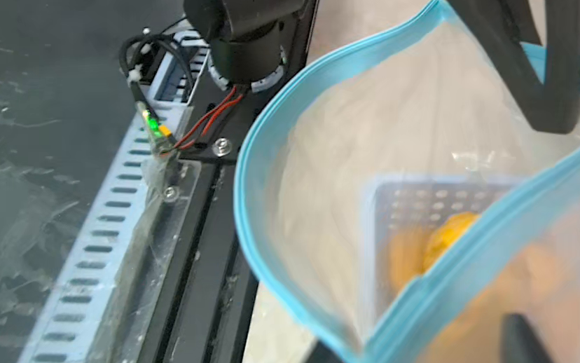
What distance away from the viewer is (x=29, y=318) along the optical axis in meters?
0.398

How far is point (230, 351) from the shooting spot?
373mm

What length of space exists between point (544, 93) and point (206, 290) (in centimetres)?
30.8

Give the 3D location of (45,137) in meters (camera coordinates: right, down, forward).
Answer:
(-0.195, -0.042, 0.472)

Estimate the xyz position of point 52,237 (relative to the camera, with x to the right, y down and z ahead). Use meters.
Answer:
(-0.165, 0.031, 0.426)

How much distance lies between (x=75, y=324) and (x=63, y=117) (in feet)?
0.575

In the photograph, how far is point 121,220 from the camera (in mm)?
429

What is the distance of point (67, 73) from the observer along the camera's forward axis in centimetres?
50.7

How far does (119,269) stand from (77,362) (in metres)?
0.057

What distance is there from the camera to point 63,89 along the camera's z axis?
1.630 ft

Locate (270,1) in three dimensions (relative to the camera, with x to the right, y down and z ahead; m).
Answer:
(-0.016, -0.130, 0.367)

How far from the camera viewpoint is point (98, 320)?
1.287ft

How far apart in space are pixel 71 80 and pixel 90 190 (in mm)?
119

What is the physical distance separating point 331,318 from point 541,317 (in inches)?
2.25

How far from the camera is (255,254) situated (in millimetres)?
140

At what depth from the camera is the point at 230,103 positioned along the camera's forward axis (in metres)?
0.455

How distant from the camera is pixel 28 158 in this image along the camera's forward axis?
462mm
